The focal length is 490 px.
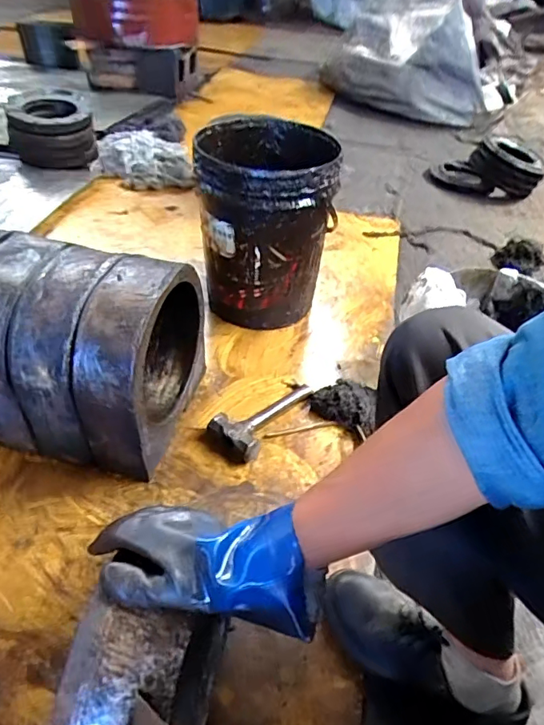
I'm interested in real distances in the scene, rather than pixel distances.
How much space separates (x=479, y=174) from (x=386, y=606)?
156.6cm

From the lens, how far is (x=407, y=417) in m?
0.382

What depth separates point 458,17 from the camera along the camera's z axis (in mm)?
2105

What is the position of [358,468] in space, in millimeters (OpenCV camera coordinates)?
(69, 85, 396)

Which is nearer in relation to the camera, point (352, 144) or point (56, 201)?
point (56, 201)

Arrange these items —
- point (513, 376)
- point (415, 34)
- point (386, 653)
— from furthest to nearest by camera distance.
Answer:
point (415, 34) > point (386, 653) > point (513, 376)

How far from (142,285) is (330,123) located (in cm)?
183.5

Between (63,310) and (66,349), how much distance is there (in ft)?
0.180

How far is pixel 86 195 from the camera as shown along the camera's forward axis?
1.600 m

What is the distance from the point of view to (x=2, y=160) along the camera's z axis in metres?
1.625

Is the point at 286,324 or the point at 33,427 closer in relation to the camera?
the point at 33,427

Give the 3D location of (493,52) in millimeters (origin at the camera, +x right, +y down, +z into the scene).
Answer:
(1013, -1419, 2263)

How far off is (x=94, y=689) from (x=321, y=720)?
1.074 ft

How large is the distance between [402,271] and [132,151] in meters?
1.009

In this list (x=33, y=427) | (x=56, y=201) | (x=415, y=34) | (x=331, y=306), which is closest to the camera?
(x=33, y=427)

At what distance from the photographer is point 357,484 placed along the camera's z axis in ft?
1.285

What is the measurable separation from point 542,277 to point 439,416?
1248mm

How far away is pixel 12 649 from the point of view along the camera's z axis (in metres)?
0.642

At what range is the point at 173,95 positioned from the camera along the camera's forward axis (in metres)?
2.340

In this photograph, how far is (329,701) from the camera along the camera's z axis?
2.033 feet

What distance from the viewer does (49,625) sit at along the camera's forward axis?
0.664 meters

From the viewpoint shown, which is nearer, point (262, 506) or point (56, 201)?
point (262, 506)

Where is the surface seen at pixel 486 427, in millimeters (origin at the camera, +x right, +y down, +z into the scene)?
(135, 41, 311)
